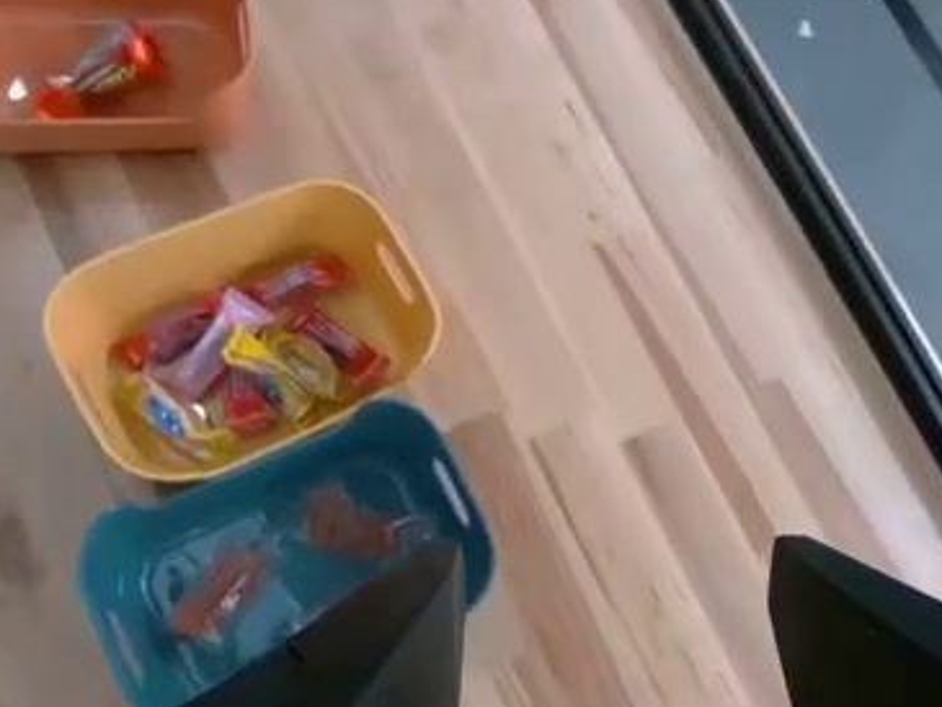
Under 60 centimeters from my fingertips to the red wrapper at [360, 359]?
yes
Using the camera on my hand, how far up or down is the yellow tray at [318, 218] from where I point?
0.8 centimeters up
How far forward until the jaws are level with the yellow tray?
around 32.7 centimeters
Left of the end effector or right of it, where's the yellow tray?
left
